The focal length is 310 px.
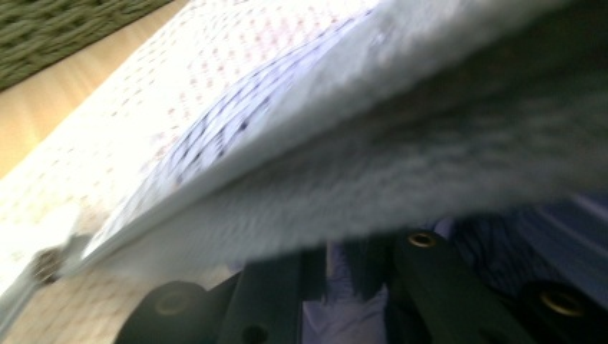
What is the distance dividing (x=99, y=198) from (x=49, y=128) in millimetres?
76

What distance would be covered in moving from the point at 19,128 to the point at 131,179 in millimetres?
99

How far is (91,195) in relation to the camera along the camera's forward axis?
0.134m

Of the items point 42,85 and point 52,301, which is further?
point 42,85

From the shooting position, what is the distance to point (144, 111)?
0.154m

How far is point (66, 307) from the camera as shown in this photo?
4.06 inches

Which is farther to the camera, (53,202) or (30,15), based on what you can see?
(30,15)

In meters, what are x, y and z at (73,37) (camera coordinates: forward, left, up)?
(0.194, 0.144, 0.084)

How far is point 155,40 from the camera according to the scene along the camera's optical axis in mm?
187

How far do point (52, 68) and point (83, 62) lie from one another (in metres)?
0.022

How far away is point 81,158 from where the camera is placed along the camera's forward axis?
0.152m

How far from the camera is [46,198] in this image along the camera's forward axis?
13.8 centimetres

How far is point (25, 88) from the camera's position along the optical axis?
0.624 ft

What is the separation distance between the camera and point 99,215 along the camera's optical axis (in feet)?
0.393

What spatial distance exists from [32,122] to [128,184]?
0.096 m

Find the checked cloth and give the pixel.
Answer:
(344, 285)

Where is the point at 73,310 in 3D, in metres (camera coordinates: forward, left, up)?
(0.103, 0.076, -0.046)
